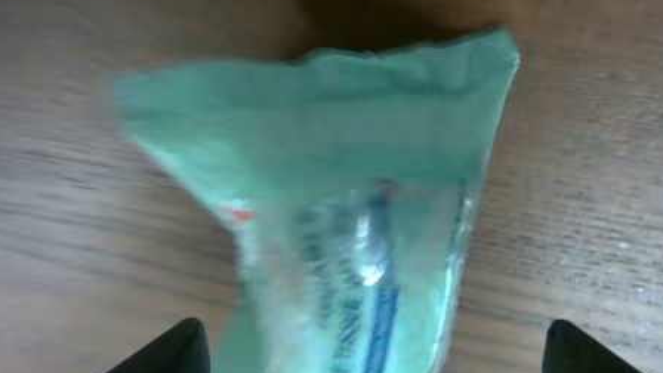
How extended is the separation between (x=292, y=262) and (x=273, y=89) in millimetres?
36

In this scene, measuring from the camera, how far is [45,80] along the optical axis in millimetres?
137

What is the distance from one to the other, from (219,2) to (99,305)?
12.3 cm

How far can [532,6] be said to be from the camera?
0.099 m

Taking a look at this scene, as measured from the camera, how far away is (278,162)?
96 millimetres

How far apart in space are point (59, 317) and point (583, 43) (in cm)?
19.8

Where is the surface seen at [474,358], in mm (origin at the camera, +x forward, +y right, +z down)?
(155, 47, 56)

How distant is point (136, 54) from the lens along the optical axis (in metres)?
0.126

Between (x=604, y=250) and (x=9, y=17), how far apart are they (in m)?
0.169

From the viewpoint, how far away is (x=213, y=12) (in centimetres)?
11.6

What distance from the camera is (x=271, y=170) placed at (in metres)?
0.097

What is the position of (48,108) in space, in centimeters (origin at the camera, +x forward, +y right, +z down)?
(14.1, -8.0, -2.2)

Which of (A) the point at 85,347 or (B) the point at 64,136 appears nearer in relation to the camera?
(B) the point at 64,136

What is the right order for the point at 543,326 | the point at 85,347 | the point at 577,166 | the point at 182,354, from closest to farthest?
1. the point at 182,354
2. the point at 577,166
3. the point at 543,326
4. the point at 85,347

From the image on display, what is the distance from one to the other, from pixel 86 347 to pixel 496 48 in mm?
185

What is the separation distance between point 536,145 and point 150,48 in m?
0.100

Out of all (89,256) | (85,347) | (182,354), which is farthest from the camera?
(85,347)

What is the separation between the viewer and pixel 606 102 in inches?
4.15

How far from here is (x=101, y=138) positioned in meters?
0.142

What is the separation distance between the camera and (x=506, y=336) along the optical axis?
14.7 centimetres

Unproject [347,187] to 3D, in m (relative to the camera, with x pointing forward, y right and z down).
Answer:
(0.094, 0.003, 0.000)

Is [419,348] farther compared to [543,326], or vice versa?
[543,326]

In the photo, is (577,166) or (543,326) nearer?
(577,166)
